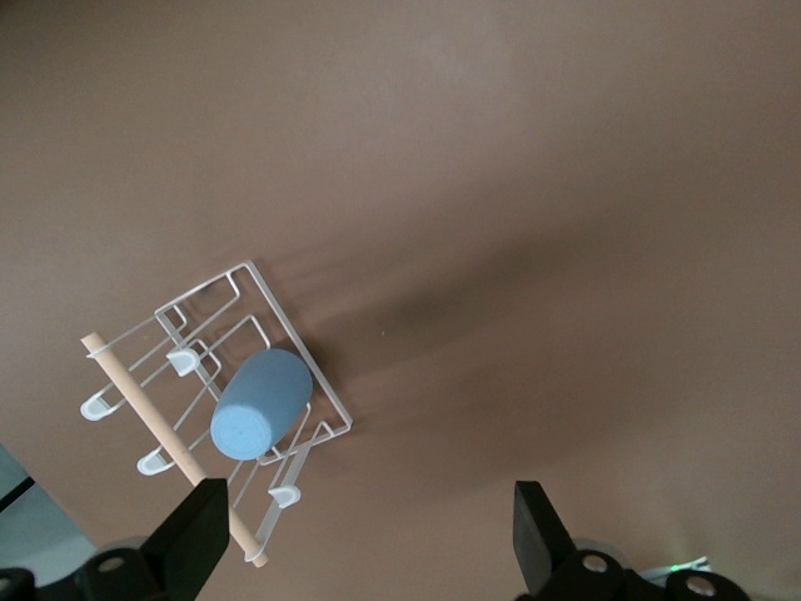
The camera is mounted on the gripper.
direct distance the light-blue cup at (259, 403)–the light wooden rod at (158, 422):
8 cm
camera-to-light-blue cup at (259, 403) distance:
43 cm
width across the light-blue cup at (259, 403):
8 cm
